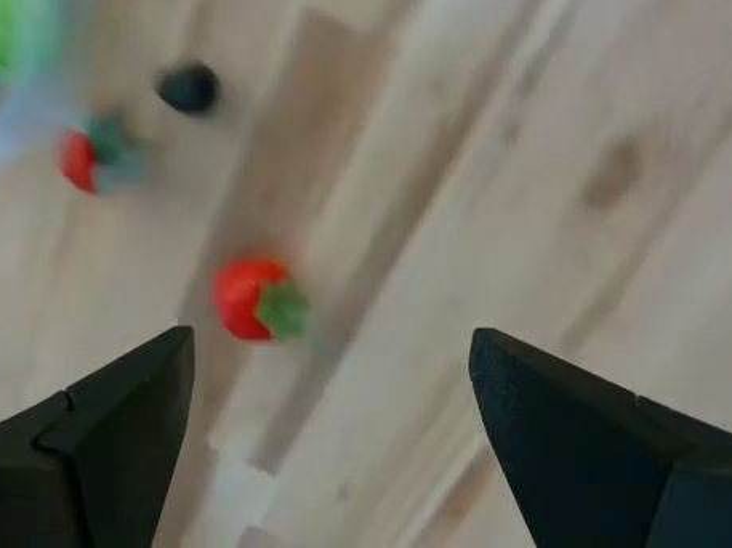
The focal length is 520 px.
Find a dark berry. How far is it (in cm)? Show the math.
Position in the image: (188, 88)
Edges: (172, 70), (212, 110)
Apparent span = sqrt((212 - 172)**2 + (110 - 70)**2) = 57 px
Real span ~ 2.3 cm
Depth = focal length * real span / apparent span = 520 * 2.3 / 57 = 21.0 cm
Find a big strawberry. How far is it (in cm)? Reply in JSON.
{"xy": [258, 298], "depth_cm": 22.8}
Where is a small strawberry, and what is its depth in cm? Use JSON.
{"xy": [95, 154], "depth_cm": 22.5}
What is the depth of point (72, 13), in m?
0.225
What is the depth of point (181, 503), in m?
0.313
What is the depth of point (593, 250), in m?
0.236
